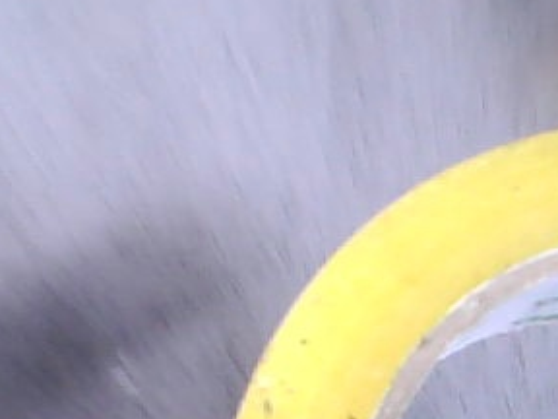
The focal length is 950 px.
[INFO] point 78,367 depth: 30.0 cm
[INFO] straight-line distance point 179,18 to point 396,169: 10.9 cm
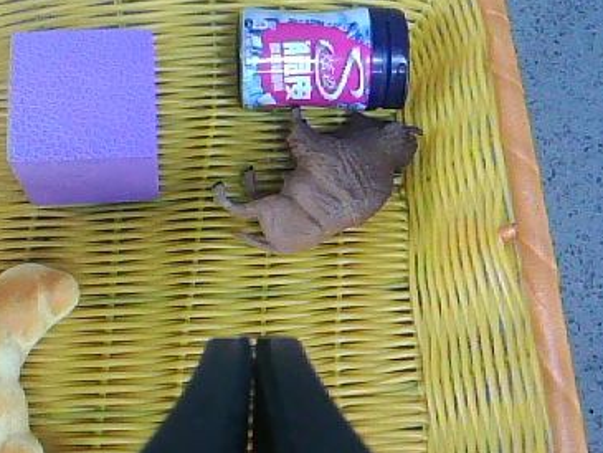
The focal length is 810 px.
[INFO] point 75,101 depth: 33.5 cm
[INFO] straight-line distance point 71,146 to point 360,93: 13.5 cm
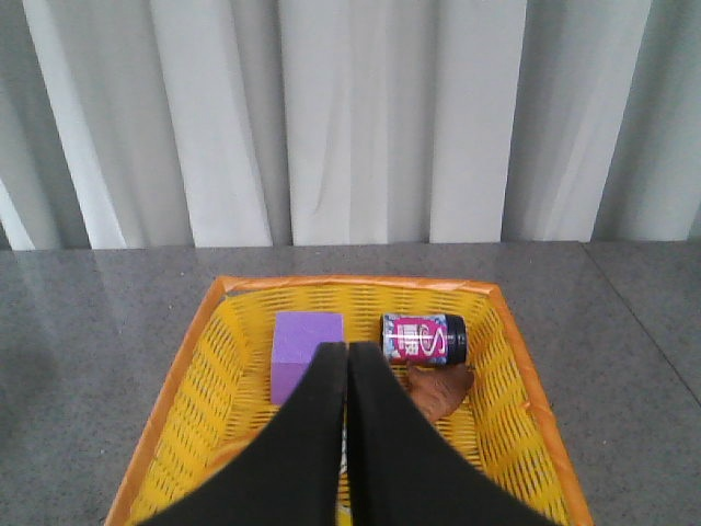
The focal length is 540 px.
[INFO] point 443,255 depth: 69.9 cm
[INFO] straight-line distance point 375,44 to point 372,465: 57.4 cm
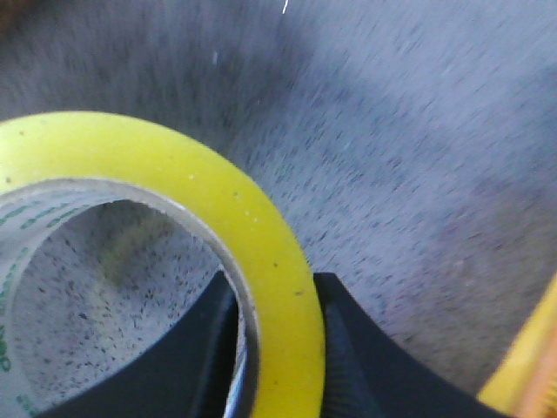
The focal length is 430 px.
[INFO] point 366,22 depth: 26.5 cm
[INFO] straight-line distance point 123,27 to point 262,93: 8.3 cm
